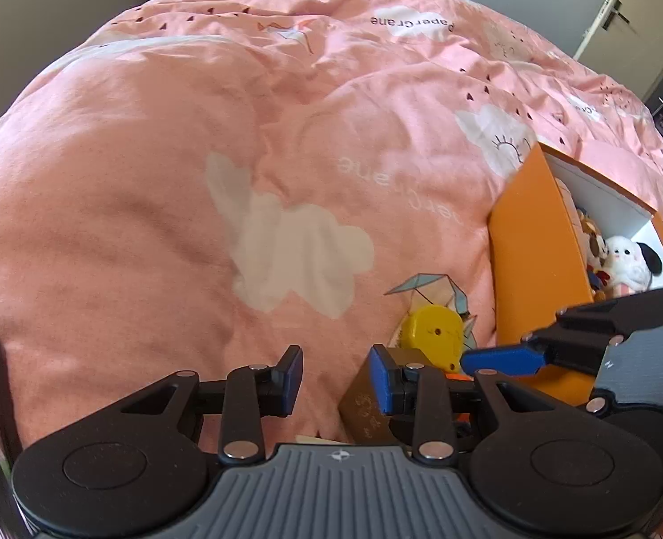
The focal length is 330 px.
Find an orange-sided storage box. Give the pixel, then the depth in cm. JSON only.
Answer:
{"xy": [534, 261], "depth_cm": 23.6}

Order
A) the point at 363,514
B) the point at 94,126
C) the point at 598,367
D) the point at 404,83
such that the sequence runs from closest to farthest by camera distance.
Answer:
1. the point at 363,514
2. the point at 598,367
3. the point at 94,126
4. the point at 404,83

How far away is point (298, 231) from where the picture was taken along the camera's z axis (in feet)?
0.86

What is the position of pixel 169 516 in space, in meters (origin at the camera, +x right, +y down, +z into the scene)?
(-0.027, 0.041, 0.039)

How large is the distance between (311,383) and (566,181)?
31.5cm

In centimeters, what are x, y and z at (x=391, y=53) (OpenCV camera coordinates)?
(9.0, -33.7, 43.3)

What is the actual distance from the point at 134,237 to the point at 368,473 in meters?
0.14

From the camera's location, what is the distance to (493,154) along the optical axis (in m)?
0.36

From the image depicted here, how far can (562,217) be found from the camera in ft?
0.67

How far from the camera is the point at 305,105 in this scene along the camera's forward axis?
33.0cm

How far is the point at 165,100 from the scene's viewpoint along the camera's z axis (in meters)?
0.18

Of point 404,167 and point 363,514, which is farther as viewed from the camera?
point 404,167

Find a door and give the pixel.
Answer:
[623,17]

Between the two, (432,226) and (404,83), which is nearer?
(432,226)

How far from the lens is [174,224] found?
158 mm

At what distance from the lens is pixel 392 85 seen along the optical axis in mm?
372

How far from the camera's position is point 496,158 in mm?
364

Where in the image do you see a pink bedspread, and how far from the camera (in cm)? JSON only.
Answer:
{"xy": [204, 177], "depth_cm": 18.9}

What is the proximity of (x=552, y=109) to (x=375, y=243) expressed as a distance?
1.893ft

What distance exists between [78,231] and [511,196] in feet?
1.15
